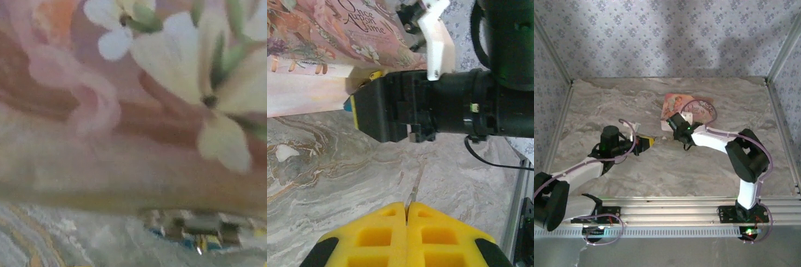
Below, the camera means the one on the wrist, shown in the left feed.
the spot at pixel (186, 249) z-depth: 0.132 meters
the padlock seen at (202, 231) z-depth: 0.062 meters
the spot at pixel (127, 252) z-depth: 0.134 meters
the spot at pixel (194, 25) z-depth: 0.059 meters
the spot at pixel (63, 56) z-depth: 0.060 meters
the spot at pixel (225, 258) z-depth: 0.129 meters
